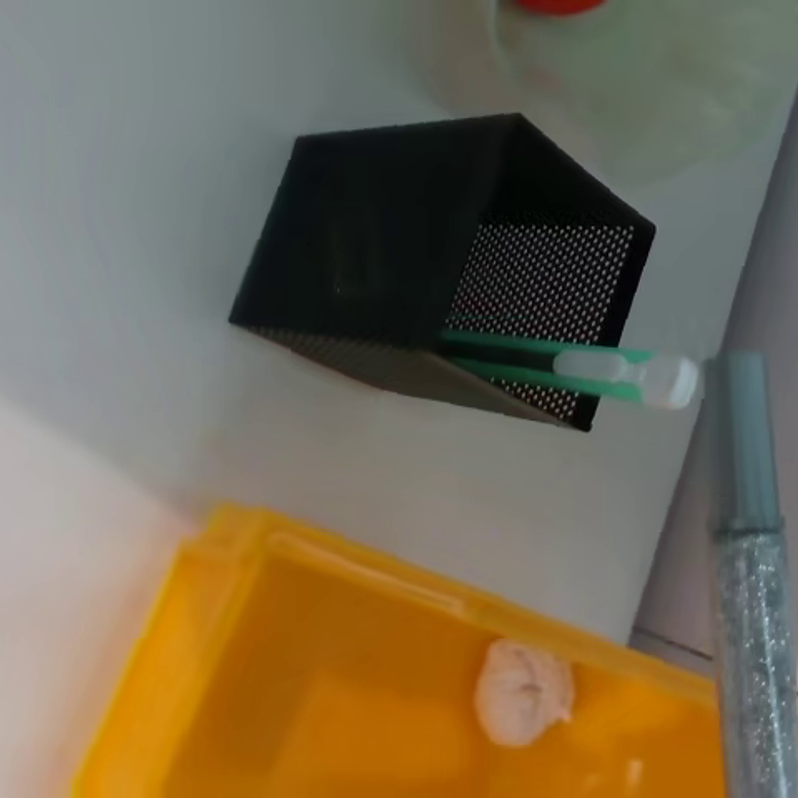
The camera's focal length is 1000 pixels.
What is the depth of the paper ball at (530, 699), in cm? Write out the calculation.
True size ≈ 4.3 cm
Endpoints: (475, 683), (573, 712)
Size in pixels = √((573 − 475)² + (712 − 683)²) = 102 px
Distance = focal length × true size / size in pixels = 1000 × 4.3 / 102 = 42.2 cm
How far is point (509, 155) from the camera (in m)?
0.28
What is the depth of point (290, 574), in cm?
36.8
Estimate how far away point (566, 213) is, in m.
0.33
